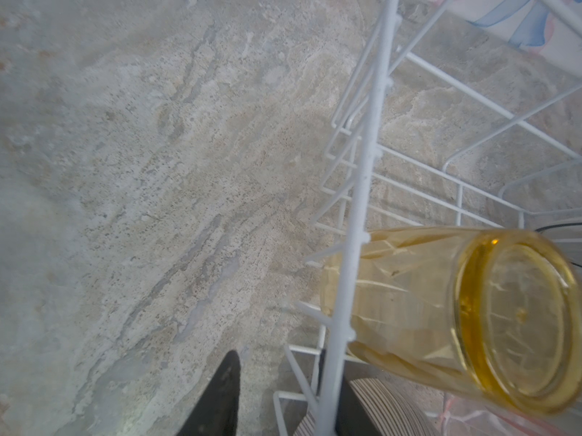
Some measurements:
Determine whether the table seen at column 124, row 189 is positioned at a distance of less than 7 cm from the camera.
No

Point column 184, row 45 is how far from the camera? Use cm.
18.3 cm

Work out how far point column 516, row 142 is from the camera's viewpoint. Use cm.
30.9 cm

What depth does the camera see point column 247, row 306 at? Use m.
0.169 m

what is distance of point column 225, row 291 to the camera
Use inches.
6.5 in

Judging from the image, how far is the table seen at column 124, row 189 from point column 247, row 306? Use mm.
109 mm

